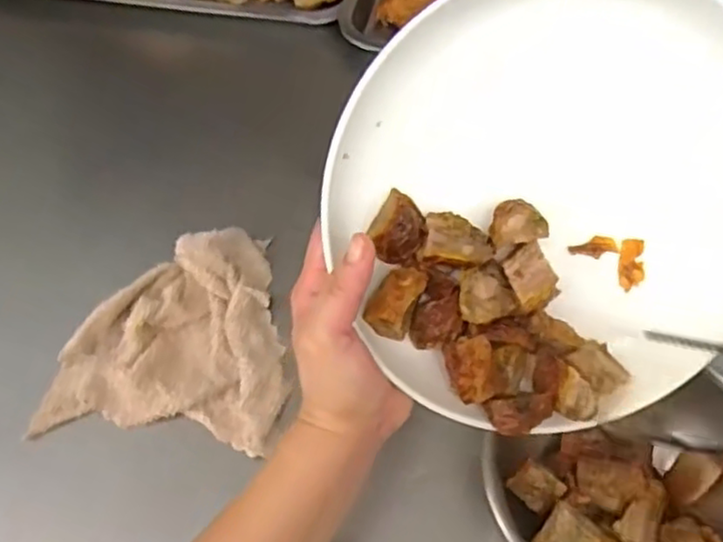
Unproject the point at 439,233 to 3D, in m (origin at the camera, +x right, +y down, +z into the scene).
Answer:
(0.039, -0.018, 0.350)

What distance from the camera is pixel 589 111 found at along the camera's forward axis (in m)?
0.354

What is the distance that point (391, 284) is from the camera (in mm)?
354

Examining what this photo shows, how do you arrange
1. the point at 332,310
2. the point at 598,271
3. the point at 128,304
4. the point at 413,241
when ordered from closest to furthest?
1. the point at 332,310
2. the point at 413,241
3. the point at 598,271
4. the point at 128,304

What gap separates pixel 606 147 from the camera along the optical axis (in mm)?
363

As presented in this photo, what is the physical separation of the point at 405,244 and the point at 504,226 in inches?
1.97

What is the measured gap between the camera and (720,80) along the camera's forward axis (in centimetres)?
33.5

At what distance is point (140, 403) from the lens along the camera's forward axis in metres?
0.462

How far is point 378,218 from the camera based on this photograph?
35.3 cm

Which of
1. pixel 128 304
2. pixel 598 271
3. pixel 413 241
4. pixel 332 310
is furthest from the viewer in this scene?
pixel 128 304

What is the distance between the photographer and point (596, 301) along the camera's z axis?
389 millimetres

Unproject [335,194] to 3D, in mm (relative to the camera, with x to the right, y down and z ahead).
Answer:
(-13, -37, 344)

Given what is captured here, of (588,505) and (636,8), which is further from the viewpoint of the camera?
(588,505)

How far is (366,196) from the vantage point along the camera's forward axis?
35.3 cm

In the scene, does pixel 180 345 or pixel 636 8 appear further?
pixel 180 345

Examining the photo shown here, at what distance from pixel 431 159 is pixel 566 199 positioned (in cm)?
7.8

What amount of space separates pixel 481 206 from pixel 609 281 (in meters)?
0.084

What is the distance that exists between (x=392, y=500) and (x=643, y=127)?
10.61 inches

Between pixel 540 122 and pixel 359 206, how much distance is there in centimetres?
10.1

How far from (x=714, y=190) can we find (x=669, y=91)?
57 millimetres

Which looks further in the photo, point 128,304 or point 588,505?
point 128,304

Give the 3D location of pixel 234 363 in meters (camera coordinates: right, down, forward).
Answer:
(-0.086, 0.063, 0.474)

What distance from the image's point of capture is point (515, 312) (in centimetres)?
36.4
